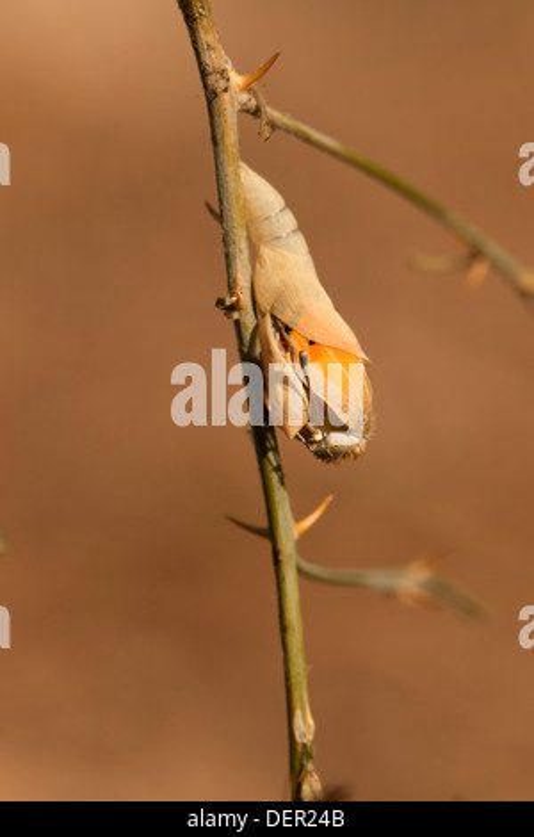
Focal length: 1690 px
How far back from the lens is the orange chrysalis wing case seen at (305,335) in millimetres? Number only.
138
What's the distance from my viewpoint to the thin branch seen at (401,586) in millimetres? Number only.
122
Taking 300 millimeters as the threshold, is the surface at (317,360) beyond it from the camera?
no
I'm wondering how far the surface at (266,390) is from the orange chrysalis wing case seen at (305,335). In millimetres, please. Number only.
6
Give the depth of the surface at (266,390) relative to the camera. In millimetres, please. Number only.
137
